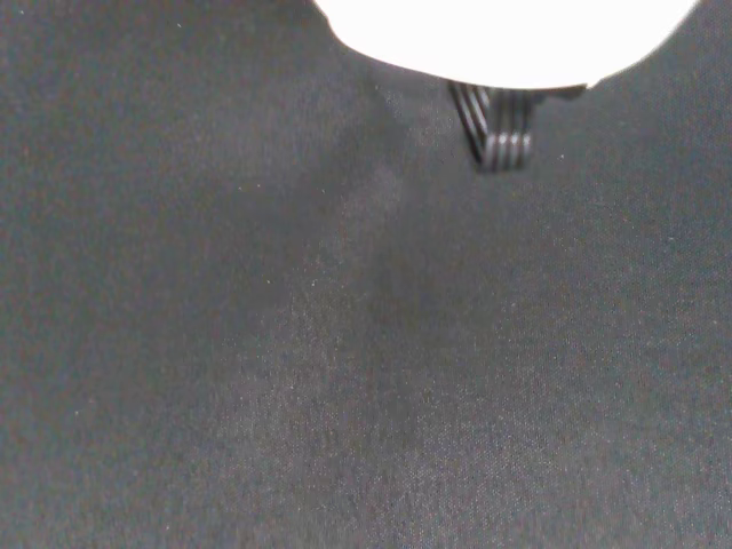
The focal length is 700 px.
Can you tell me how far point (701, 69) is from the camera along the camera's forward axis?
202 millimetres

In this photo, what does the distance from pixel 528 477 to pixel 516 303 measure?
0.166ft

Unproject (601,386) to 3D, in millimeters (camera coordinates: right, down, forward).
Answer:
(67, 32, 202)

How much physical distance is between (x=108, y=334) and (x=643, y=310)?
164 millimetres

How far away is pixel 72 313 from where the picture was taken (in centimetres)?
22.8

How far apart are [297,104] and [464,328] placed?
87 mm

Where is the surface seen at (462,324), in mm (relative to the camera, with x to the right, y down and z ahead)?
(28, 15, 209)

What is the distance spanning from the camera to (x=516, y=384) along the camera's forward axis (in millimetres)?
206

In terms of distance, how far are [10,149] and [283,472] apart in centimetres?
14.0

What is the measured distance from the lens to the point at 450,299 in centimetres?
21.0

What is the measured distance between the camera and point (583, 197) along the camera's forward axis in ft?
0.675

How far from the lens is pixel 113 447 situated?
22.3cm

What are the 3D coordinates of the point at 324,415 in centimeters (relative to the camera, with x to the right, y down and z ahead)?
(-1.4, 4.3, 21.4)

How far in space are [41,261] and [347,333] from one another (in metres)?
0.104

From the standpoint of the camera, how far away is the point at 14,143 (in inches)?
9.23

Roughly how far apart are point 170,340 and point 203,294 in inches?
0.70

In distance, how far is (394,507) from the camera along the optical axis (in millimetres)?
209

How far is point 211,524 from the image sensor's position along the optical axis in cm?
21.6
